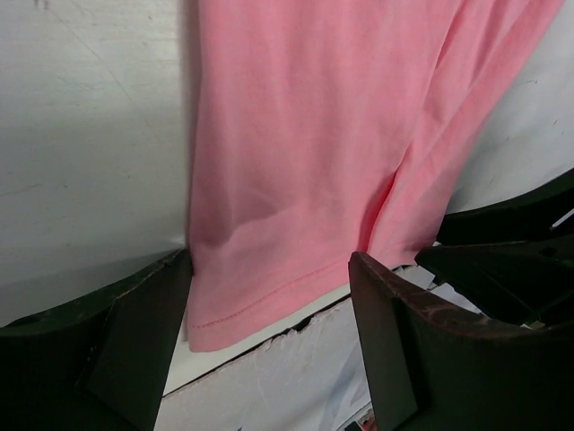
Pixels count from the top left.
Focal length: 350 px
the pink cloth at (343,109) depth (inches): 5.9
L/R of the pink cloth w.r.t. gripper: right
